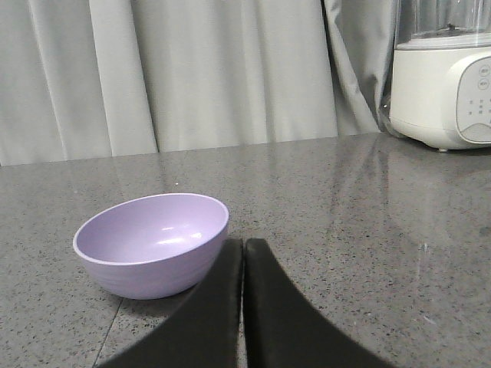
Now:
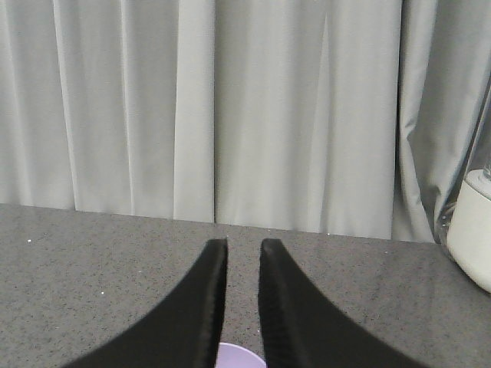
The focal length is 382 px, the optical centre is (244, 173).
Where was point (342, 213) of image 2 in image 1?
[287, 119]
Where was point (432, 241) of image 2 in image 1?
[377, 130]
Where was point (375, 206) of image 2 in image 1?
[317, 103]
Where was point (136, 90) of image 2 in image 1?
[45, 13]
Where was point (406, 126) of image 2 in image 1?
[332, 9]
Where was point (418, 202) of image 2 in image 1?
[357, 91]
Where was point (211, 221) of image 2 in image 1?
[154, 151]
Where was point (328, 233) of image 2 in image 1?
[277, 141]
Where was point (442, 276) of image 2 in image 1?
[391, 147]
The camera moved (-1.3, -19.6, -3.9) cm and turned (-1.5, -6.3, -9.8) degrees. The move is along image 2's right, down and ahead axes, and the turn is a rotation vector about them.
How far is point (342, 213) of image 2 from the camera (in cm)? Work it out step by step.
In image 1: (287, 119)
Lens distortion: small
With the camera's turn undone = (287, 119) rotated by (1.5, 6.3, 9.8) degrees = (340, 120)
Shift in y = 120 - 213 = -93 px
Pixels from centre = 120 - 173 = -53 px
Depth = (focal length * move down - pixels from centre * move ahead) / shift = (382 * (-19.6) - (-53) * (-3.9)) / (-93) = (-7487.2 - 206.7) / (-93) = -7693.9 / (-93) = 82.7 cm
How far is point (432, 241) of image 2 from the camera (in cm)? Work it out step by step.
In image 1: (377, 130)
Lens distortion: small
With the camera's turn undone = (377, 130) rotated by (1.5, 6.3, 9.8) degrees = (433, 146)
Shift in y = 146 - 241 = -95 px
Pixels from centre = 146 - 173 = -27 px
Depth = (focal length * move down - pixels from centre * move ahead) / shift = (382 * (-19.6) - (-27) * (-3.9)) / (-95) = (-7487.2 - 105.3) / (-95) = -7592.5 / (-95) = 79.9 cm
